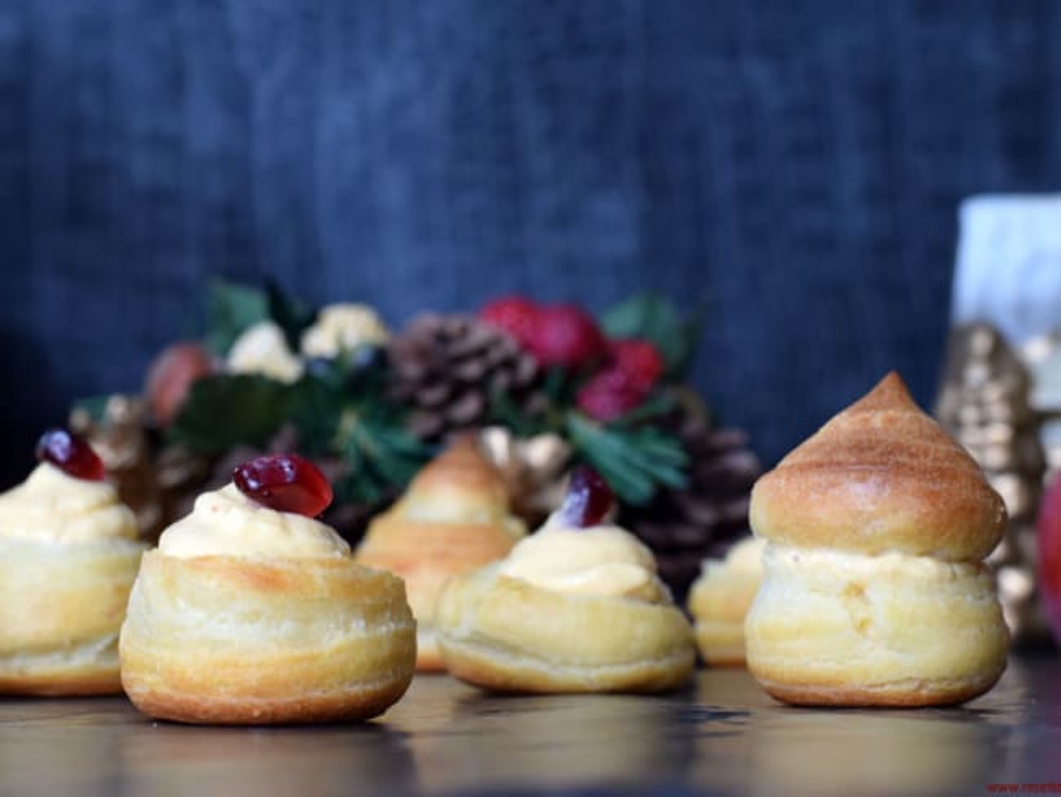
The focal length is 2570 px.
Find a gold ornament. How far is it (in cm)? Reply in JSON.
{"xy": [1001, 458], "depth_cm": 64.4}
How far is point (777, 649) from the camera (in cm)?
45.8
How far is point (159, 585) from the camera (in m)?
0.440
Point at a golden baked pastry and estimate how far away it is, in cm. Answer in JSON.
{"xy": [875, 565], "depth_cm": 45.5}
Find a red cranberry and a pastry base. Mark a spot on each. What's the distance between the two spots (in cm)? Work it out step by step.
Red cranberry: at (284, 484), depth ≈ 44.5 cm
Pastry base: at (266, 639), depth ≈ 43.2 cm
Gap across the image ≈ 2.6 cm
Depth gap = 44.5 - 43.2 = 1.3 cm
Distance = √(gap across the image² + depth gap²) = √(2.6² + 1.3²) = 2.9 cm
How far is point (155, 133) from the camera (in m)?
0.882
